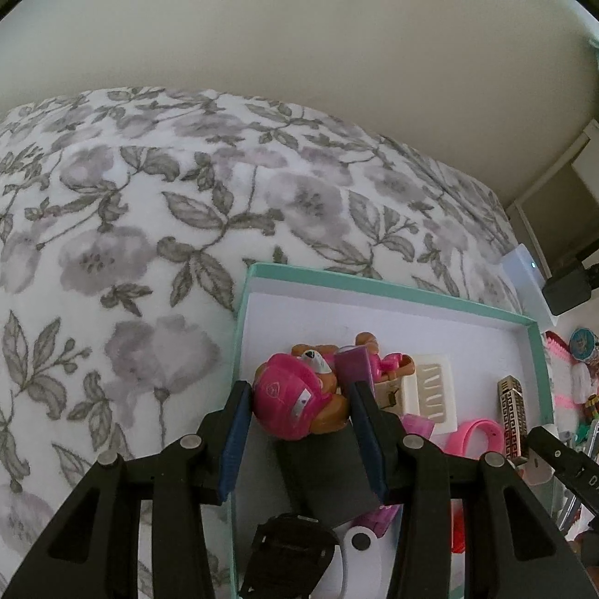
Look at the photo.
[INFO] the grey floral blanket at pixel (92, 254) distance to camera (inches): 5.9
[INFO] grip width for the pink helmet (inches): 1.1
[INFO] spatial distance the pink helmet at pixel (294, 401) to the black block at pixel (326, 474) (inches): 1.8
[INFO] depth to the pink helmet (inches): 3.9
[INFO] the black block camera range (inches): 4.5
